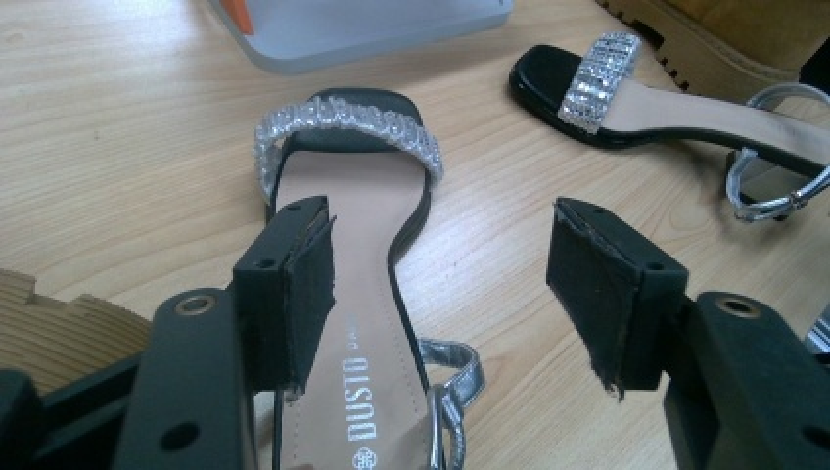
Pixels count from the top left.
If the robot picked up the thin silver strap at (605, 65), it would carry it to the tan boot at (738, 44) by moving it to the right in the frame.
The horizontal direction the thin silver strap at (605, 65) must move in the image to reach the looped silver strap at (768, 210) is right.
The vertical direction in the picture that takes the tan boot to the looped silver strap at (768, 210) is down.
